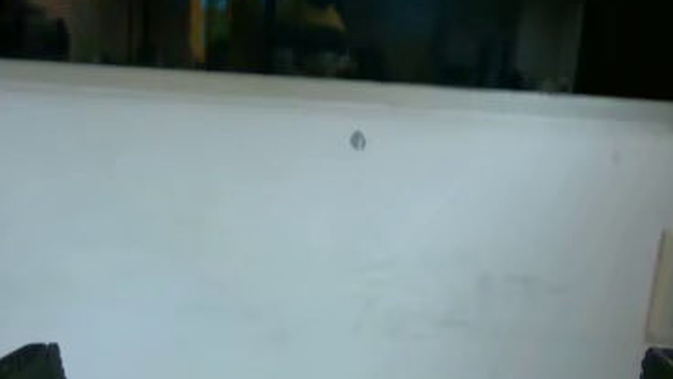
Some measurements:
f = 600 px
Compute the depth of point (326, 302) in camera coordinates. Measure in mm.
approximately 687mm
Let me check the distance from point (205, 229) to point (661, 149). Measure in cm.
approximately 51.0cm
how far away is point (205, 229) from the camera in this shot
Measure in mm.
approximately 678mm
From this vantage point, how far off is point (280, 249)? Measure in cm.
approximately 67.8cm
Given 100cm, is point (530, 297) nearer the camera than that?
yes
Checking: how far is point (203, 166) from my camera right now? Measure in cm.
approximately 66.5cm
